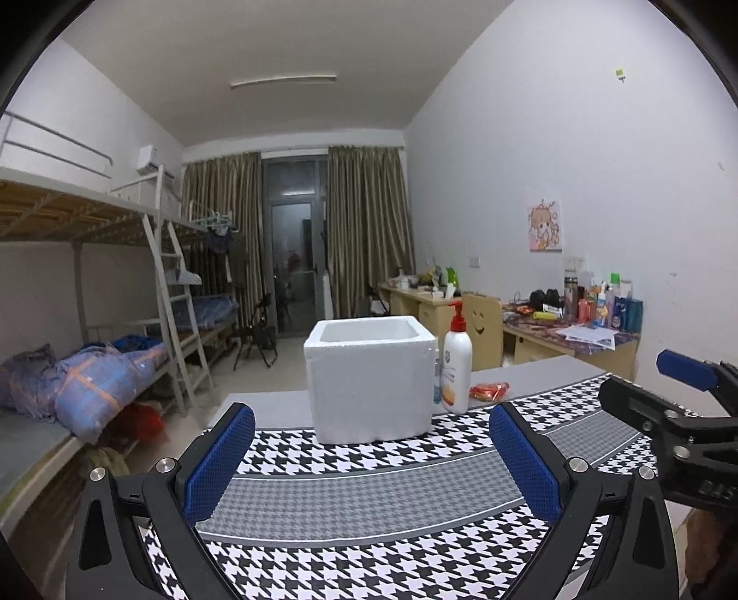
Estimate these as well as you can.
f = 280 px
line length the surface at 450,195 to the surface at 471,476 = 288 centimeters
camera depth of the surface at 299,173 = 368 centimeters
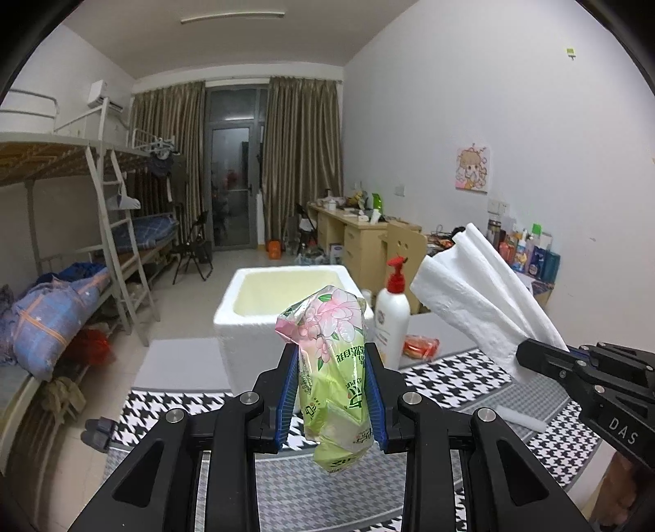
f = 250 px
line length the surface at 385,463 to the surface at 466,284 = 25 centimeters
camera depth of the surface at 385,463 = 25 centimeters
